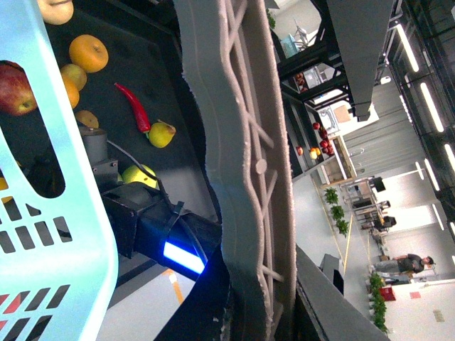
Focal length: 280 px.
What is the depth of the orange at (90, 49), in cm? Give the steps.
Physical span ≈ 7.7 cm
Edges: (80, 66), (98, 39)
Span in pixels = √((98 - 80)² + (66 - 39)²) = 32 px
Depth = focal length × physical span / span in pixels = 280 × 7.7 / 32 = 67.4 cm
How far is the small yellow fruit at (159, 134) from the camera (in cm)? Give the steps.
Physical span ≈ 7.2 cm
Edges: (154, 146), (166, 123)
Span in pixels = √((166 - 154)² + (146 - 123)²) = 26 px
Depth = focal length × physical span / span in pixels = 280 × 7.2 / 26 = 77.5 cm
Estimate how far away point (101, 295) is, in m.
0.20
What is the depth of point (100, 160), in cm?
31.1
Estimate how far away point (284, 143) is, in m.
0.07
